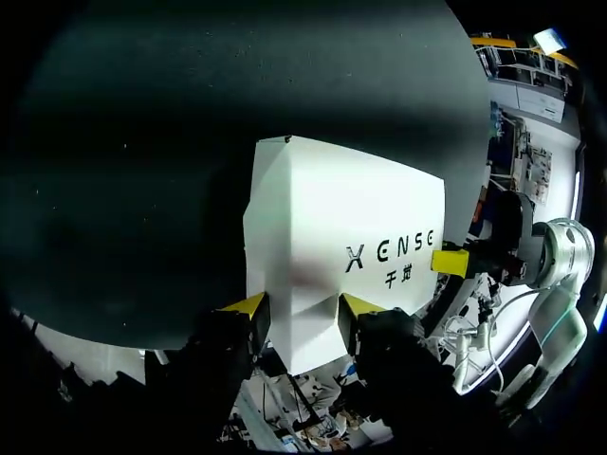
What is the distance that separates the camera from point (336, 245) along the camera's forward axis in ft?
0.336

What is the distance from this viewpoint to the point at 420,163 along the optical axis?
0.212 m

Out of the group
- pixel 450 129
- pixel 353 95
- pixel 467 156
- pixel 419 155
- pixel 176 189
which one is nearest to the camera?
pixel 176 189

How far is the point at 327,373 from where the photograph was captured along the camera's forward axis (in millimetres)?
2091

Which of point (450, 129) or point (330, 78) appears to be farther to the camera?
point (450, 129)

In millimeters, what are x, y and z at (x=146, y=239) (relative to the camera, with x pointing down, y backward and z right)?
(11, -102, -105)

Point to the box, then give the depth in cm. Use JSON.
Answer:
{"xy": [332, 217], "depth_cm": 9.9}

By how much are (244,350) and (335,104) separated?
16.4 cm

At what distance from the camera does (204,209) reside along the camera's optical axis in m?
0.118

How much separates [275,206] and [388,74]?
0.573 ft

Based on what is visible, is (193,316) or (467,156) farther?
(467,156)

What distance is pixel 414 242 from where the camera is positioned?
14.7 cm

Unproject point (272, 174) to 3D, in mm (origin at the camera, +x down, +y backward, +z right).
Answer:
(-24, -98, -16)

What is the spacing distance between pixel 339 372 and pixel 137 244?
9.518 ft

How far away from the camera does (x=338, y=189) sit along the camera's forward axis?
9.9cm

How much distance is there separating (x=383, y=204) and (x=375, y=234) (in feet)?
0.066

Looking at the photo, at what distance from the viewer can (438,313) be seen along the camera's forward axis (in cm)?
99.9

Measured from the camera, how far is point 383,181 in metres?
0.117
